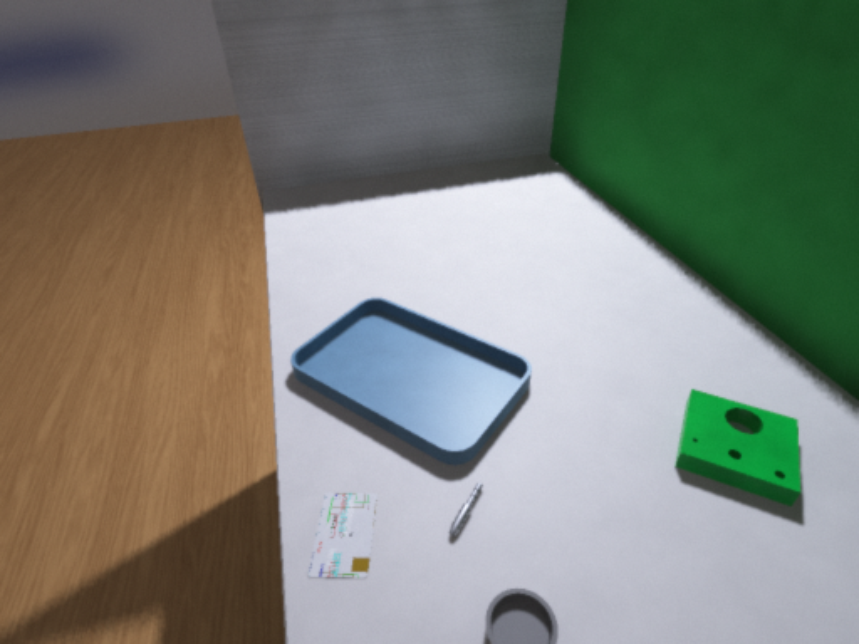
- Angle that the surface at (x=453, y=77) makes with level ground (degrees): 90
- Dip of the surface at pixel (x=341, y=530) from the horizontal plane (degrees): 0
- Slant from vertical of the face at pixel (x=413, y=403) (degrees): 90
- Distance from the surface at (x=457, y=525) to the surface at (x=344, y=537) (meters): 0.107
